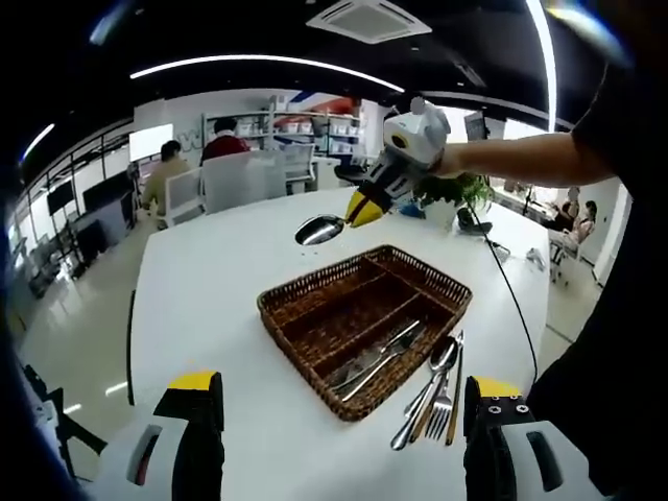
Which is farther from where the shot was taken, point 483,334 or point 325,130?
point 325,130

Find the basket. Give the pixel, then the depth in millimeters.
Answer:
(312, 350), 326 millimeters

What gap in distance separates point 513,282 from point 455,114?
19.254 ft

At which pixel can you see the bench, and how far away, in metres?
(209,303), 0.391 metres

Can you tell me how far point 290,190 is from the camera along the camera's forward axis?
325.3cm

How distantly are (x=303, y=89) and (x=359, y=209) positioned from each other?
606.6cm

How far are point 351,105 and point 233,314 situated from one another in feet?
22.573

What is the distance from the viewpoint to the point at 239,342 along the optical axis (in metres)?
0.325

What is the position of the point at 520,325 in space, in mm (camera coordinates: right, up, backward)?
(413, -130, -390)

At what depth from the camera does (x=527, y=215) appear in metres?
2.255

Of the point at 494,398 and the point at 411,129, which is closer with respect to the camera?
the point at 494,398

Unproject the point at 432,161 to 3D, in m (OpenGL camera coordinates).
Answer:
(0.114, 0.144, -0.249)

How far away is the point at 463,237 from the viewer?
2.587ft

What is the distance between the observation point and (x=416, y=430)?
223 mm

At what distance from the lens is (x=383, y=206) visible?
0.965 ft

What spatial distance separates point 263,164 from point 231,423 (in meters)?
1.194

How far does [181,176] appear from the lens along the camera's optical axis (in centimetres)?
135.2

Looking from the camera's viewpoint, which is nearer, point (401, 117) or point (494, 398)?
point (494, 398)

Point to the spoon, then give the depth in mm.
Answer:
(318, 230), 274 mm

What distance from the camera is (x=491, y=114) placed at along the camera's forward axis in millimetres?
3389
